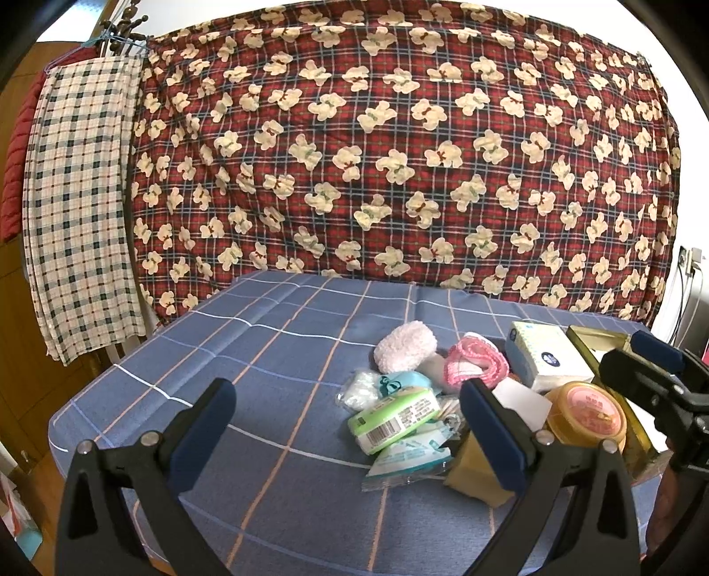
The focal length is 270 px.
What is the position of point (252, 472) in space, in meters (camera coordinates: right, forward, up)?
(-0.077, 0.179, -0.138)

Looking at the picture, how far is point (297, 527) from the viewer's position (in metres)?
0.14

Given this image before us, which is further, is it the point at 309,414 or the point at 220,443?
the point at 309,414

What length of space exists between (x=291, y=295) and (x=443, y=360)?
32.1cm

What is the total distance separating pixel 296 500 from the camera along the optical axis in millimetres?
161

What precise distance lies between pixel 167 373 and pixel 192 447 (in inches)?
10.52

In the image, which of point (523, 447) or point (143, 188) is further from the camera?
point (143, 188)

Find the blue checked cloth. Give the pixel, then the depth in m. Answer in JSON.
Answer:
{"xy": [275, 355], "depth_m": 0.335}

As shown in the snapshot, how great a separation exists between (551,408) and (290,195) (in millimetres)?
583

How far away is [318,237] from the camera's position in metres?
0.59

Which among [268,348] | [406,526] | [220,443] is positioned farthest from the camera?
[268,348]

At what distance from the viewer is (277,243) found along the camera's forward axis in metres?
0.63

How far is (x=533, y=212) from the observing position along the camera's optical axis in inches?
18.16

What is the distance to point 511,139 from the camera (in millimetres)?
402

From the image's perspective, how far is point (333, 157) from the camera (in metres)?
0.50

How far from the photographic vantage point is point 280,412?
0.807ft

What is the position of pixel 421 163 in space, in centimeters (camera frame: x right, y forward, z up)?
(14.6, 46.7, 27.4)

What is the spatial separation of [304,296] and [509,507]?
0.46m
